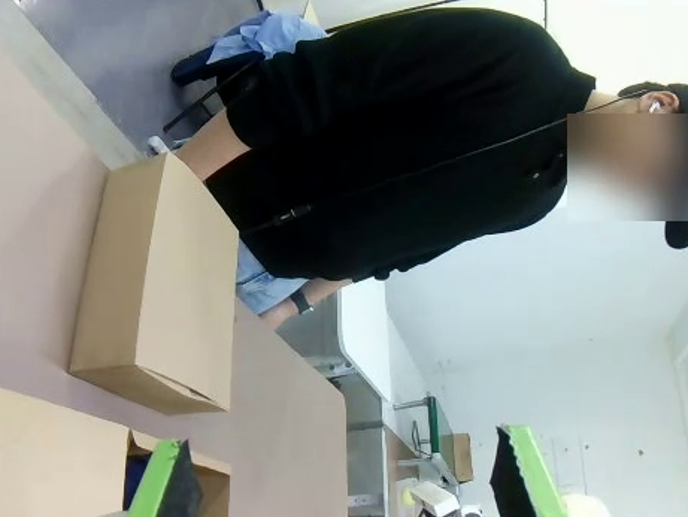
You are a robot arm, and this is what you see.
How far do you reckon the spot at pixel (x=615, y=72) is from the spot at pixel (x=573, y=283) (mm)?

1438 millimetres.

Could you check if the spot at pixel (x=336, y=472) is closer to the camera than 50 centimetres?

No.

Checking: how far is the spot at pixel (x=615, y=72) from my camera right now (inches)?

111.2 inches.

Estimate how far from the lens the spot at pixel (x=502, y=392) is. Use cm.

382.4 centimetres.

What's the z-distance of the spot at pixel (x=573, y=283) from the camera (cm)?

347.7 centimetres.

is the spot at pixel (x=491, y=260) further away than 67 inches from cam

Yes.

